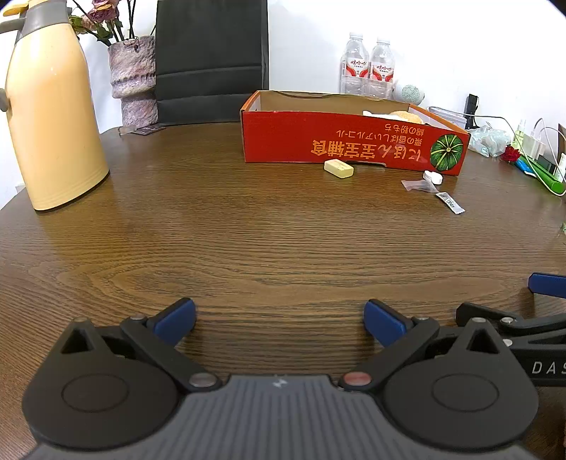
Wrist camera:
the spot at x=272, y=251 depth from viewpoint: 0.202 meters
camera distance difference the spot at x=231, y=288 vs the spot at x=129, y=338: 0.097 meters
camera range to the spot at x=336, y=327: 0.150 meters
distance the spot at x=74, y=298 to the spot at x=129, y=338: 0.135 meters
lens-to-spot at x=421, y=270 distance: 0.186 meters
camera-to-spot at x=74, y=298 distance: 0.156 meters
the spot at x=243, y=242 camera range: 0.211 meters
